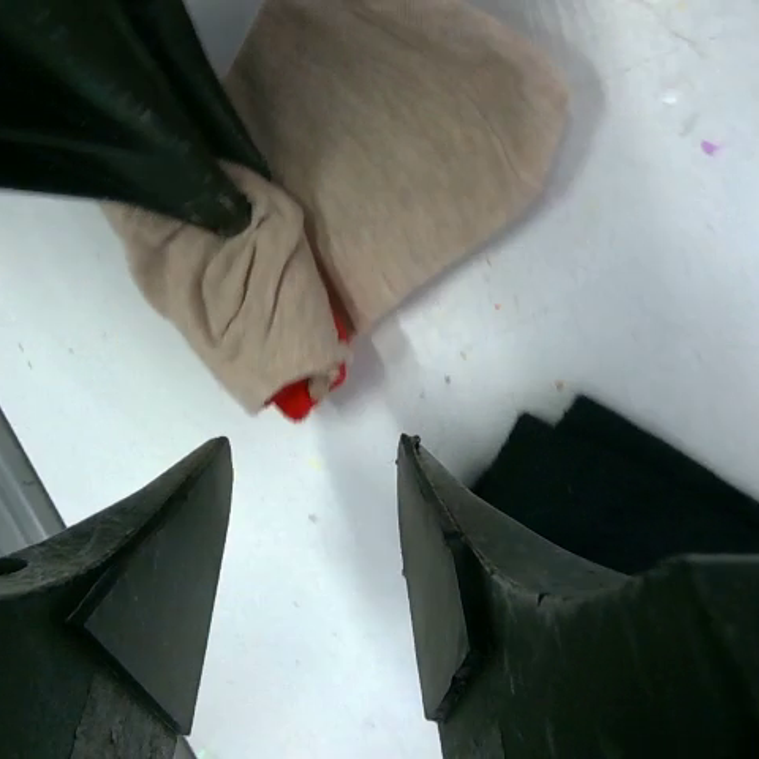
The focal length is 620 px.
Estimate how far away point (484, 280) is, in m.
0.17
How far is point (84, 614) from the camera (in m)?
0.07
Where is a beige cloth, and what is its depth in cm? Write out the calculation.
Position in the image: (407, 117)
Edges: (238, 57), (432, 276)
Size in the image = √((432 − 238)² + (276 − 57)²) = 293 px
Real size ≈ 7.6 cm
Depth = focal length × real size / size in the image = 620 × 7.6 / 293 = 16.1 cm
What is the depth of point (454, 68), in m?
0.14
